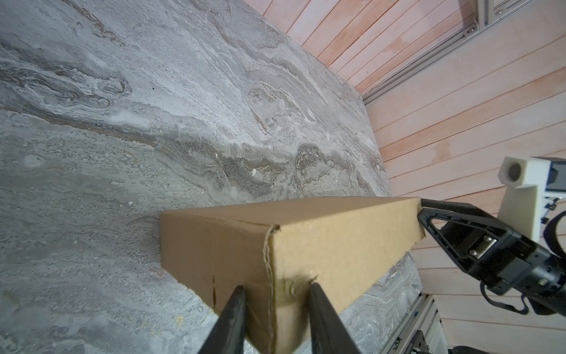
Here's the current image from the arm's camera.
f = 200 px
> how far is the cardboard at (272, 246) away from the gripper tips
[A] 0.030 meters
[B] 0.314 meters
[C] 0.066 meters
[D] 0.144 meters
[A]
